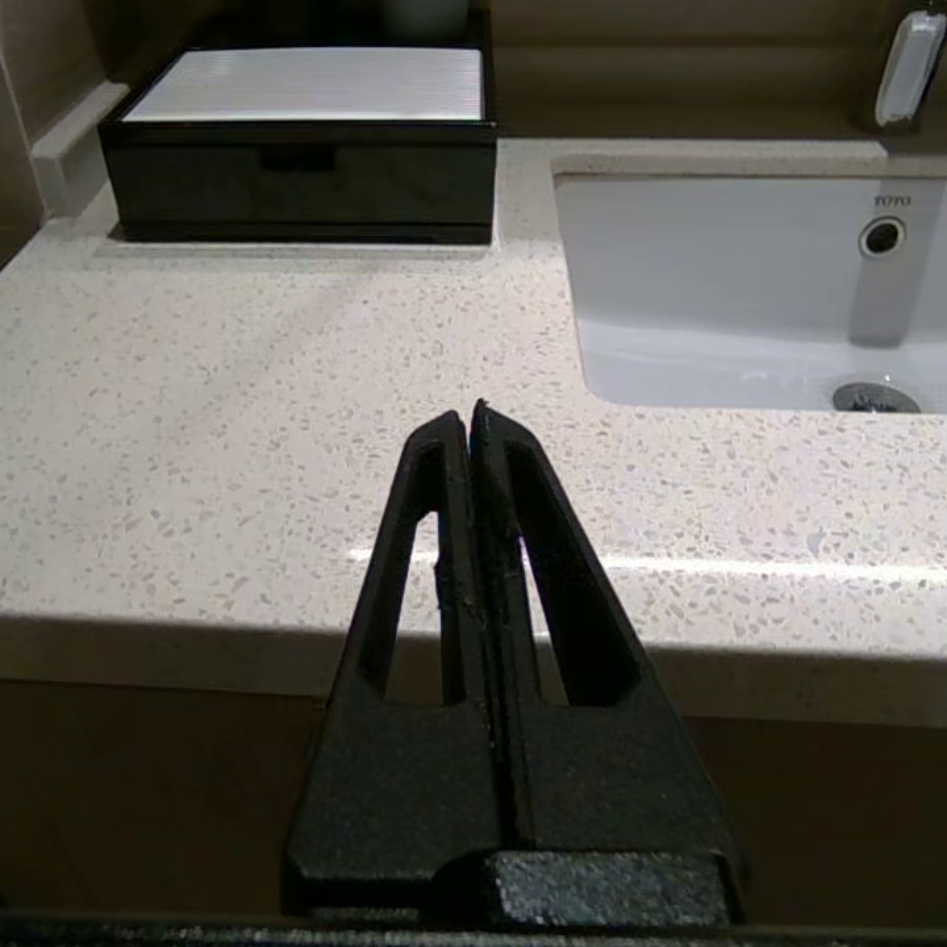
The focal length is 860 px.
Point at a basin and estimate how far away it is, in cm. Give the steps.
Position in the image: (739, 263)
Edge pixels: (897, 386), (898, 181)
Apparent size = √((898 − 897)² + (386 − 181)²) = 205 px
Physical size ≈ 14.6 cm
Depth = focal length × physical size / apparent size = 860 × 14.6 / 205 = 61.2 cm
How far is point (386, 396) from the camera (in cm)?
37.9
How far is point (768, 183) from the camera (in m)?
0.588
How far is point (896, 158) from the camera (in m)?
0.574
